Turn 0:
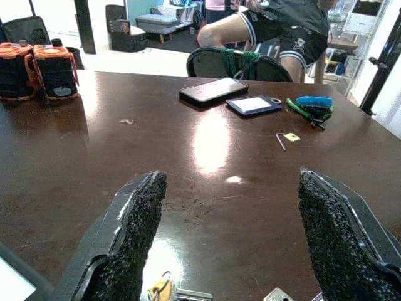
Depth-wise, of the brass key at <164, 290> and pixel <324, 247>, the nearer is pixel <324, 247>.
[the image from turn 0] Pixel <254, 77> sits 874 millimeters from the camera.
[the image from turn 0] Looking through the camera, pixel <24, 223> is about 258 millimeters away.
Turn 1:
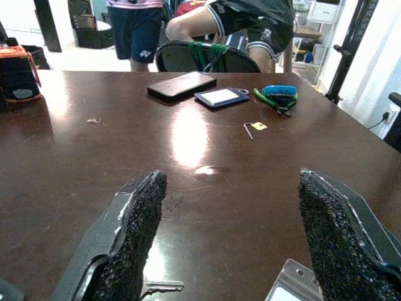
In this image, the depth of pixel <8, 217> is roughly 267 millimeters.
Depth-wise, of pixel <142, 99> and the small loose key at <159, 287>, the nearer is the small loose key at <159, 287>.
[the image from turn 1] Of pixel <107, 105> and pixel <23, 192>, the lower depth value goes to pixel <23, 192>.
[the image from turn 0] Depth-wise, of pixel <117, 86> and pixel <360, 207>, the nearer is pixel <360, 207>.
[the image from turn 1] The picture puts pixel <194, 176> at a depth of 340 millimeters.
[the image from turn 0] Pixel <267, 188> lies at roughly 332 millimeters from the camera.
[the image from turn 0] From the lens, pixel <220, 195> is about 314 millimeters away.
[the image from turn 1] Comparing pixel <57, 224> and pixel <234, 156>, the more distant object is pixel <234, 156>.
